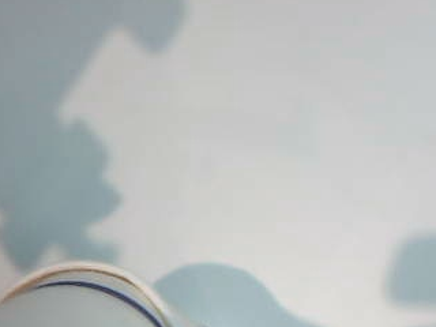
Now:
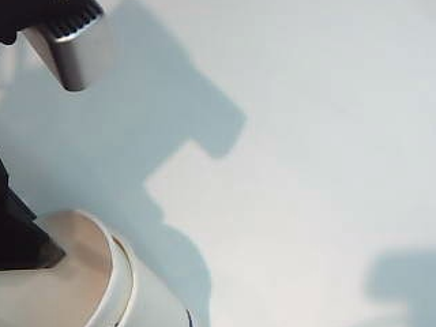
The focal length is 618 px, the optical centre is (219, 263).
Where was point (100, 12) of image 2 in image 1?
moved
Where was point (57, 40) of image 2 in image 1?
moved
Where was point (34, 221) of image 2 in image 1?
moved
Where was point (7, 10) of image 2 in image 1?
moved
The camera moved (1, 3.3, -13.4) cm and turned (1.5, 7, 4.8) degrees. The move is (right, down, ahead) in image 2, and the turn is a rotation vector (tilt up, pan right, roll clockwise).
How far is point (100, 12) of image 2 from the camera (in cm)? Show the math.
In image 1: it moved, so can't triangulate
Depth ~ 21.1 cm
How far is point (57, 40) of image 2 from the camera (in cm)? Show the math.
In image 1: it moved, so can't triangulate
Depth ~ 20.8 cm
